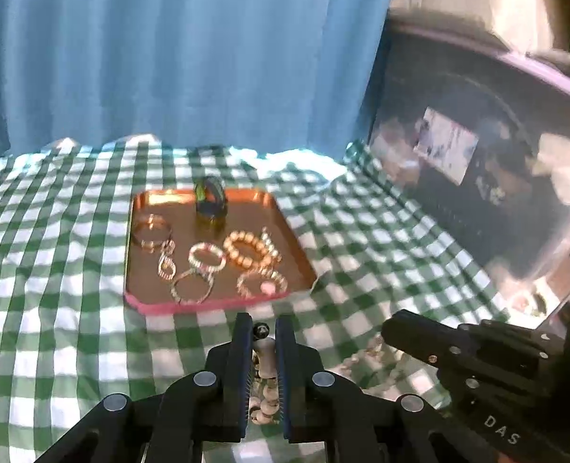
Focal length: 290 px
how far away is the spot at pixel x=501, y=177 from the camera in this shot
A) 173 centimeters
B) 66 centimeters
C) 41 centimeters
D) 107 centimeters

C)

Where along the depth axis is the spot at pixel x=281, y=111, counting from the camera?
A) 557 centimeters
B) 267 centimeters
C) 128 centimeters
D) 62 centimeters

D)

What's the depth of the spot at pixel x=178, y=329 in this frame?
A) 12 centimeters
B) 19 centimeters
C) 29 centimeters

C)

